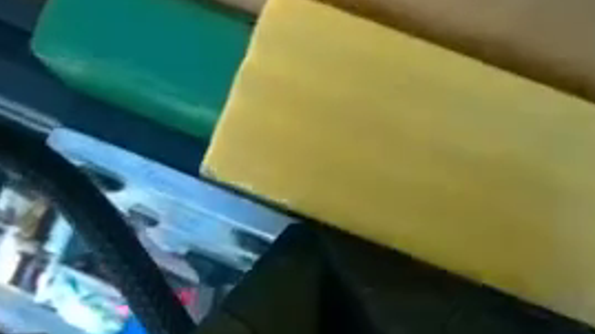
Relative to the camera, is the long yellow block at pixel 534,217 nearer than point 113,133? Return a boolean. True
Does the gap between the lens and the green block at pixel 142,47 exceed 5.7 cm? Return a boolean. True
